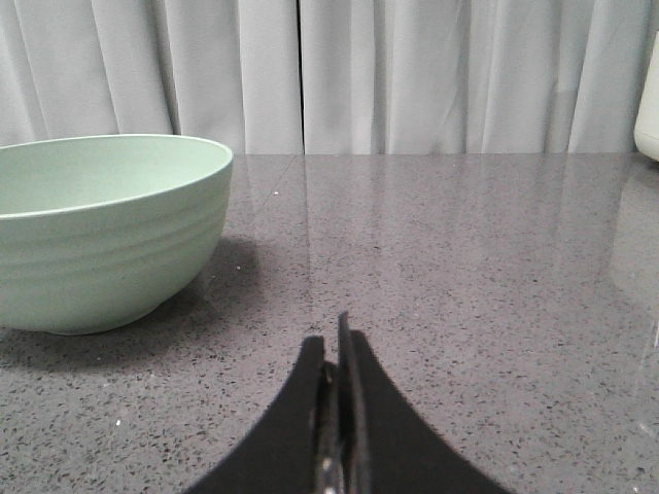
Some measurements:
Query: From where the camera stands, is pixel <98, 146> or pixel <564, 381> closer? Reply in plain English.
Result: Pixel <564, 381>.
Query: Work out how far pixel <111, 278> is from the camera's viewpoint. Report lengths in cm. Reply in plain English.
Result: 26 cm, roughly.
Query: How far back from the lens is pixel <91, 90> (cm)? Reply in plain English.
Result: 76 cm, roughly.
Query: How distant is pixel <98, 146> from pixel <266, 18> (cm)? Reply in plain English.
Result: roughly 38 cm
Query: Of pixel <412, 354> and pixel <33, 90>, which has the smaller depth? Reply in plain English.
Result: pixel <412, 354>
Query: Find the distance between pixel <266, 18> and the camera. Report lengths in cm. Reply in plain English.
Result: Depth: 69 cm.
